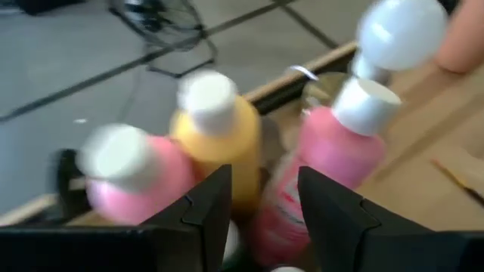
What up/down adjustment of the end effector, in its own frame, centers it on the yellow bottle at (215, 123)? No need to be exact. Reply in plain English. Move the gripper 2 centimeters up.
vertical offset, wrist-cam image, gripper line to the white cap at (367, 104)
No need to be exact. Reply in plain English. Around 3 centimeters up, I think.
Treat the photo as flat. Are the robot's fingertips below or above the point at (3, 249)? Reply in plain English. In the photo, the robot's fingertips are above the point at (3, 249).
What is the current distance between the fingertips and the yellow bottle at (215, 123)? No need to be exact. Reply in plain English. 4 centimeters in a straight line.
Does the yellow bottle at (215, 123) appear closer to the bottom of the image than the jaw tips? No.
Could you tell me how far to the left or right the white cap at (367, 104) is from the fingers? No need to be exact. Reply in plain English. My estimate is 4 centimeters to the right.
